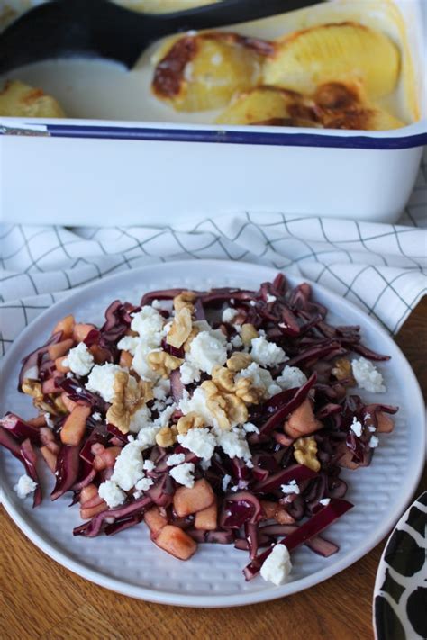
A straight line from the diced apple piece at (176, 542) to the roasted potato wedge at (335, 58) would be 37.9 centimetres long.
A straight line from the crumbled feta cheese at (129, 466) to the walnut half at (127, 400) would be 3.8 centimetres long.
A straight line from the spot at pixel (64, 339) to the spot at pixel (25, 428) would be 7.0 centimetres long.
